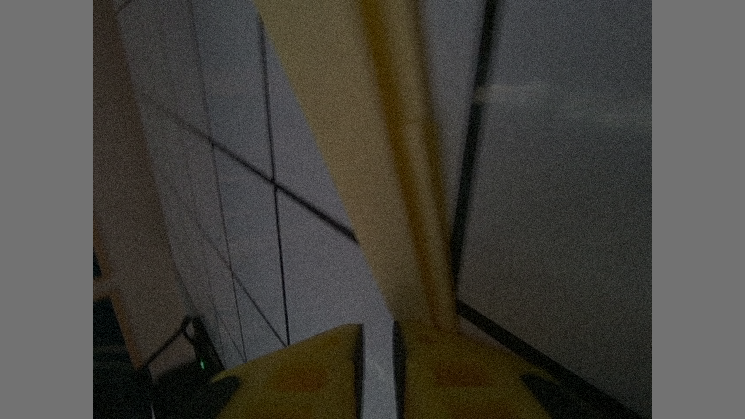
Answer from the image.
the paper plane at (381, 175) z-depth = 3.4 inches
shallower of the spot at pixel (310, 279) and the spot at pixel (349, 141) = the spot at pixel (349, 141)
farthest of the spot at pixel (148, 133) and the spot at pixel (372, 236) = the spot at pixel (148, 133)
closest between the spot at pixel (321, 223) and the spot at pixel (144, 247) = the spot at pixel (321, 223)
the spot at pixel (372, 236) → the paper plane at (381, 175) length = 0.8 inches
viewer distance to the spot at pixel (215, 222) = 10.6 inches
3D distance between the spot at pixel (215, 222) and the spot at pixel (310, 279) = 6.2 inches
